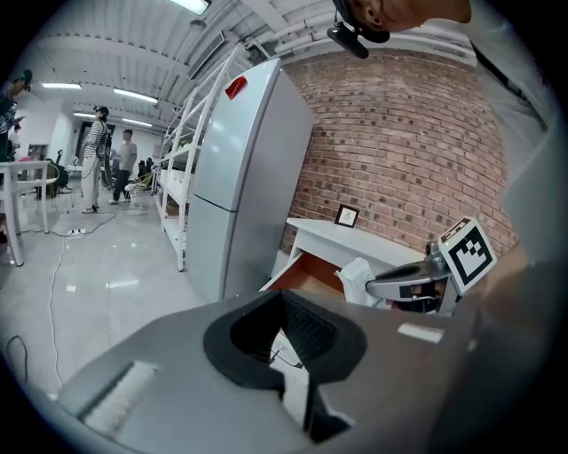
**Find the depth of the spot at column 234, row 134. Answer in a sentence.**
I'd estimate 54.3 cm.

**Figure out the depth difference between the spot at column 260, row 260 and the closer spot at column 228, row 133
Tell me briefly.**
Something like 34.5 cm.

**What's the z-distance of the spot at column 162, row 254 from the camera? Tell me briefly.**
Roughly 108.5 cm.

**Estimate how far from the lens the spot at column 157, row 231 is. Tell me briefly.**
Approximately 141.6 cm.

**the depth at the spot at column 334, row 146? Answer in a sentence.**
It's 86.9 cm away.

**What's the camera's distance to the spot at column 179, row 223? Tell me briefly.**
Maybe 87.5 cm.

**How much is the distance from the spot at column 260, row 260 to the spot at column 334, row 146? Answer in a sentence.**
I'd say 98.7 cm.

